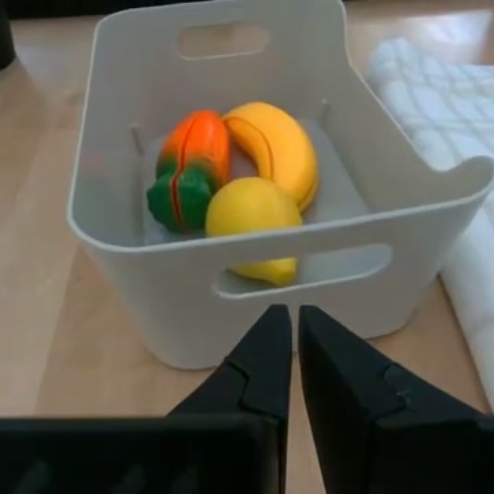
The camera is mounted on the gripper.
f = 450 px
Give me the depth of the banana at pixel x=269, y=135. roughly 241mm
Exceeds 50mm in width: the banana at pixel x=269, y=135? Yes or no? no
